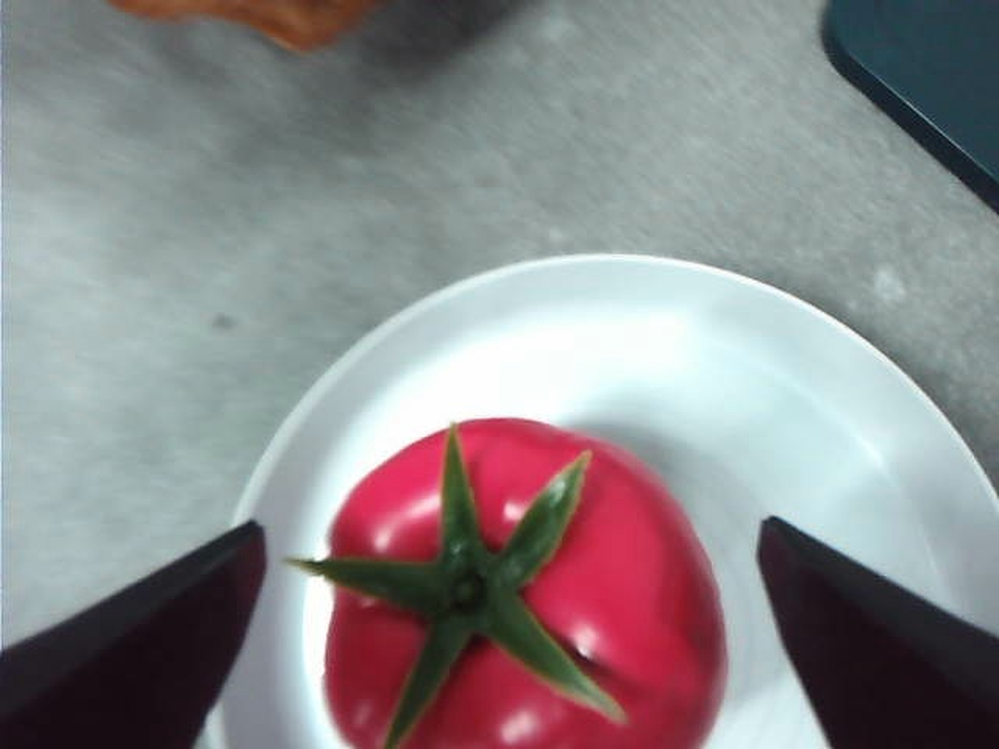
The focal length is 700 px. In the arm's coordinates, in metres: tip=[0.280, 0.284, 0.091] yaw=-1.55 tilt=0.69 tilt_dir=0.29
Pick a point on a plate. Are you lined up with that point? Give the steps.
Plate: at (757, 404)
Going straight down, the gripper lands at: (517, 541)
Gap right in the picture ≈ 0.051 m
Gap up in the picture ≈ 0.037 m
Picture right, in the arm's axes = (cos(yaw), sin(yaw)) = (cos(-1.55), sin(-1.55)) = (0.021, -1.000)
Picture up, in the arm's axes = (-sin(yaw), cos(yaw)) = (1.000, 0.021)
Move = gap right × picture right + gap up × picture up = 0.051 × (0.021, -1.000) + 0.037 × (1.000, 0.021) = (0.038, -0.050) m
New position = tip + move = (0.280, 0.284) + (0.038, -0.050) = (0.318, 0.234) m
Length of the move = √(0.038² + (-0.050)²) = 0.063 m
Lined up (within 0.02 m)? 0.063 ≥ 0.02, so no
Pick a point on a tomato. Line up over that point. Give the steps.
Tomato: at (626, 593)
Going straight down, the gripper lands at: (517, 541)
Gap right in the picture ≈ 0.019 m
Gap up in the picture ≈ -0.008 m
Picture right, in the arm's axes = (cos(yaw), sin(yaw)) = (cos(-1.55), sin(-1.55)) = (0.021, -1.000)
Picture up, in the arm's axes = (-sin(yaw), cos(yaw)) = (1.000, 0.021)
Move = gap right × picture right + gap up × picture up = 0.019 × (0.021, -1.000) + (-0.008) × (1.000, 0.021) = (-0.008, -0.019) m
New position = tip + move = (0.280, 0.284) + (-0.008, -0.019) = (0.272, 0.265) m
Length of the move = √((-0.008)² + (-0.019)²) = 0.021 m
Lined up before the move (within 0.02 m)? 0.021 ≥ 0.02, so no
